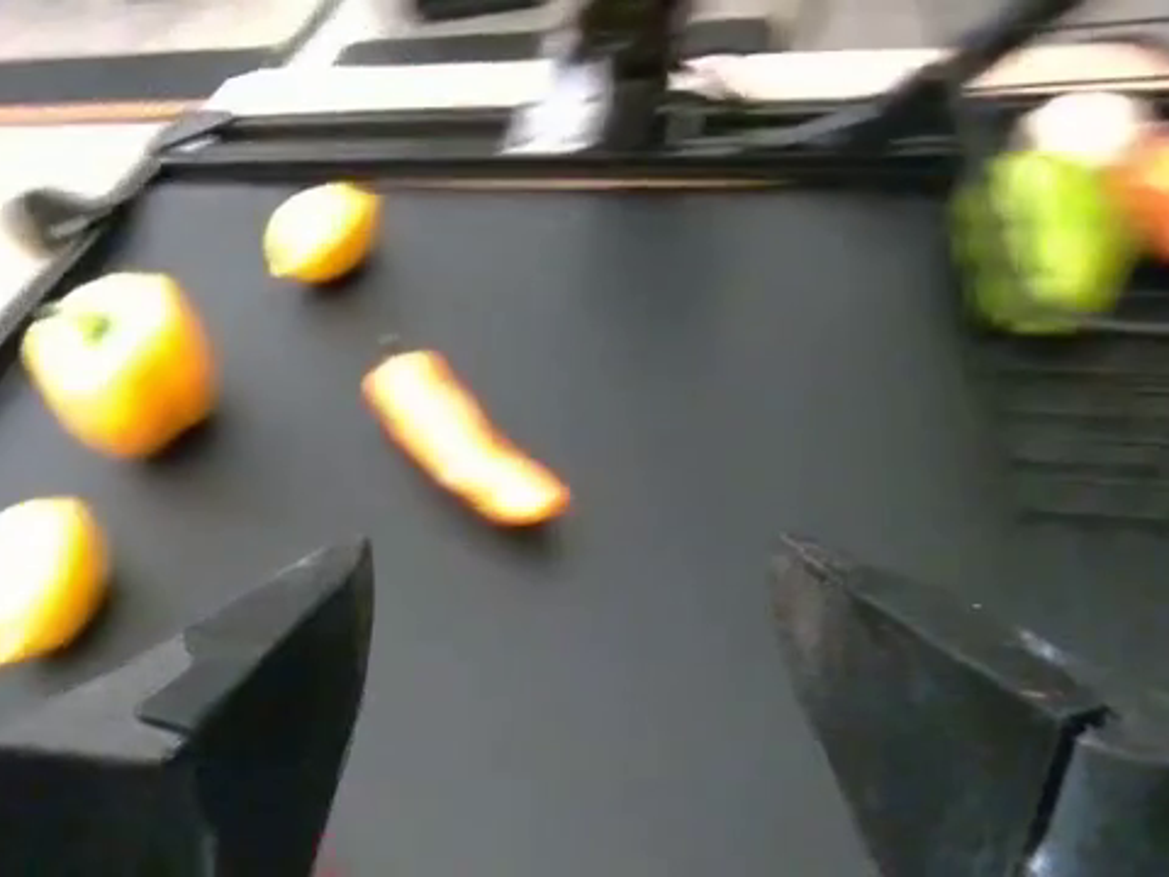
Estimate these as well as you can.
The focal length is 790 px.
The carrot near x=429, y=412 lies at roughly 0.37 metres from the camera.
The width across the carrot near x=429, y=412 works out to 0.04 metres.
